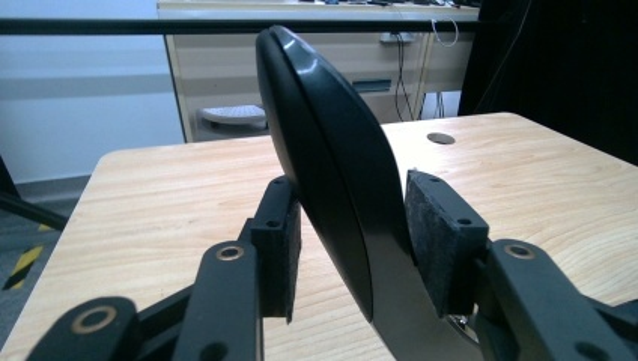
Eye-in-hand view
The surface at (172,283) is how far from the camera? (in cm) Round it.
approx. 30 centimeters
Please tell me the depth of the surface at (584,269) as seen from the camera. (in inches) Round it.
approx. 13 inches
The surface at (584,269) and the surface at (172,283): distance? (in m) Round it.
approx. 0.40 meters
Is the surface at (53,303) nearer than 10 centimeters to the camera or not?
no
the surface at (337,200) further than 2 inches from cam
yes
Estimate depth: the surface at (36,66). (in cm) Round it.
approx. 114 centimeters
